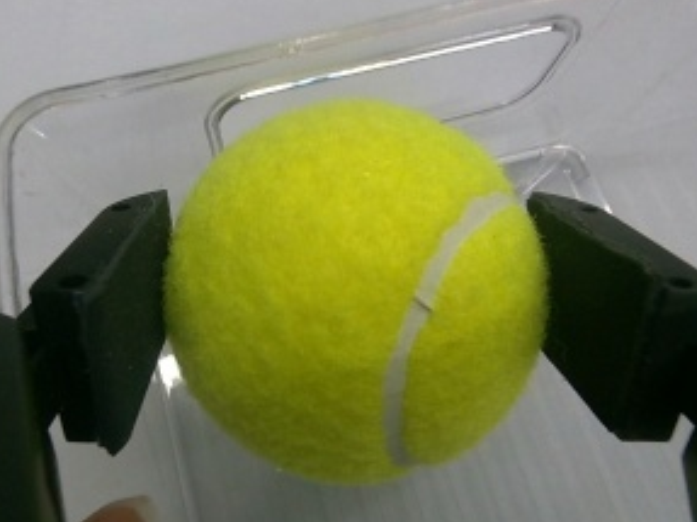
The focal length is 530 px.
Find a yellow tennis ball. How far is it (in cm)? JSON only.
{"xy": [350, 285], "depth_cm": 7.7}
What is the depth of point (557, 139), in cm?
17.2
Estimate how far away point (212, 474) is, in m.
0.134
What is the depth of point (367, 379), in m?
0.079
